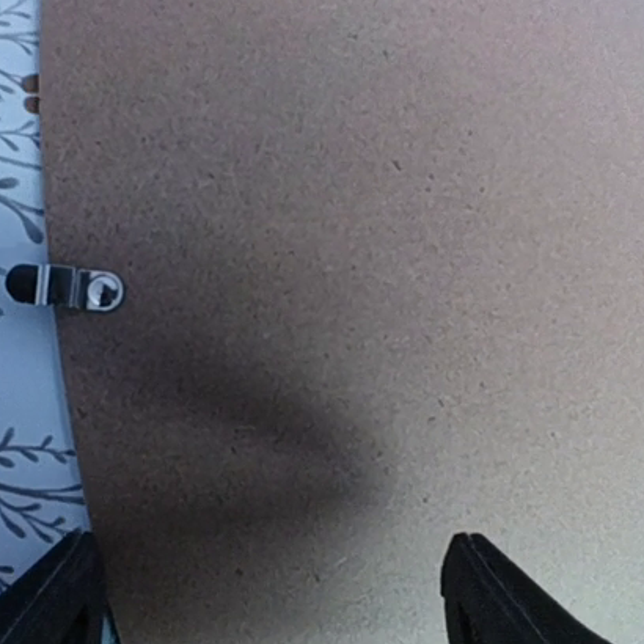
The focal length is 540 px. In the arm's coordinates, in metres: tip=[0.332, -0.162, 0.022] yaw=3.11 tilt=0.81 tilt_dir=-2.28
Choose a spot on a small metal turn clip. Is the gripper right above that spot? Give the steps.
Small metal turn clip: at (32, 285)
Where the gripper would land: (230, 541)
Gap right in the image ~ -0.043 m
Gap up in the image ~ 0.054 m
Image right, in the arm's axes = (cos(yaw), sin(yaw)) = (cos(3.11), sin(3.11)) = (-1.000, 0.032)
Image up, in the arm's axes = (-sin(yaw), cos(yaw)) = (-0.032, -1.000)
Move = gap right * image right + gap up * image up = -0.043 * (-1.000, 0.032) + 0.054 * (-0.032, -1.000) = (0.041, -0.055) m
Goal = tip + move = (0.332, -0.162) + (0.041, -0.055) = (0.373, -0.217) m
Length of the move = sqrt(0.041**2 + (-0.055)**2) = 0.069 m
Lined up (within 0.02 m)? 0.069 >= 0.02, so no
